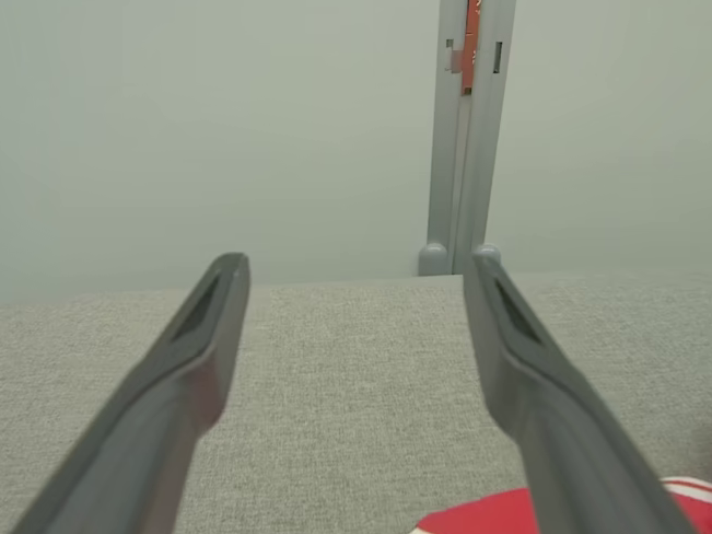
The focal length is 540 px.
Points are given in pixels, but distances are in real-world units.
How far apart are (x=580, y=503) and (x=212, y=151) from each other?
636 mm

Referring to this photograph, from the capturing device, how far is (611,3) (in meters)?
0.587

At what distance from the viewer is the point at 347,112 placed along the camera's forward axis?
2.090 ft

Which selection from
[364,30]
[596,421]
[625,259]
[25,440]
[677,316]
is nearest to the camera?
[596,421]

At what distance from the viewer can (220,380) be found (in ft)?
0.276

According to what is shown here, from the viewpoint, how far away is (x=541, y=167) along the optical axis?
681mm

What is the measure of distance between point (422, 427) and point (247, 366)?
0.108m

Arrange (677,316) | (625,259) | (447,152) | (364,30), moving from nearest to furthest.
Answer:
(677,316), (364,30), (447,152), (625,259)

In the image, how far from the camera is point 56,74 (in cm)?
58.5

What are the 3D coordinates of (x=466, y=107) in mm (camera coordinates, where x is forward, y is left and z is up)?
(647, -136, 195)

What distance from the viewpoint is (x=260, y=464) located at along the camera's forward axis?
0.250 meters

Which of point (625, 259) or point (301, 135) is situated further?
point (625, 259)

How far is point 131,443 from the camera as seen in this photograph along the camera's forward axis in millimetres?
65

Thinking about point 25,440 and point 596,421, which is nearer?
point 596,421

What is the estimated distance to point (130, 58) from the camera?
1.917 ft

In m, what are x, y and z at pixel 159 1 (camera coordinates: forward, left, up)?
(0.559, 0.213, 0.289)

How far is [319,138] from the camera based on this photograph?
25.55 inches

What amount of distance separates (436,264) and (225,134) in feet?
1.079

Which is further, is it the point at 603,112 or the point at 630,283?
the point at 603,112

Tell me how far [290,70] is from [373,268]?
286 millimetres

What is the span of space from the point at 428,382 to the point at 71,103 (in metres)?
0.543

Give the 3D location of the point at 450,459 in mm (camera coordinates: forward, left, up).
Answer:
(251, -44, -88)

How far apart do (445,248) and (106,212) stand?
17.73 inches
